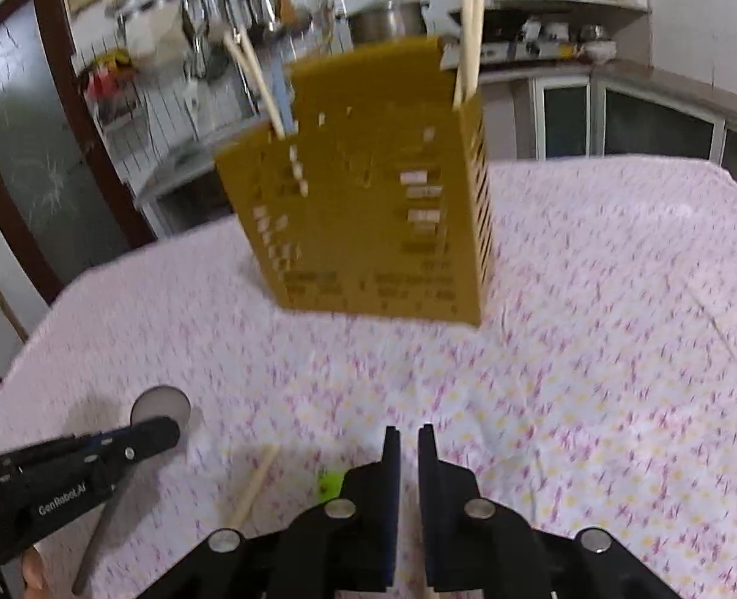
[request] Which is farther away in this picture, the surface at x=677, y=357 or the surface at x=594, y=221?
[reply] Probably the surface at x=594, y=221.
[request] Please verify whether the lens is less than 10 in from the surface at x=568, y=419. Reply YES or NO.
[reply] YES.
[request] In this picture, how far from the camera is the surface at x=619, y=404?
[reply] Roughly 6.0 in from the viewpoint.
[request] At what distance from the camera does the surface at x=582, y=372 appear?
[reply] 6.9 in from the camera.
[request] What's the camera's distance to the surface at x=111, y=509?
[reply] It's roughly 7.1 in from the lens.
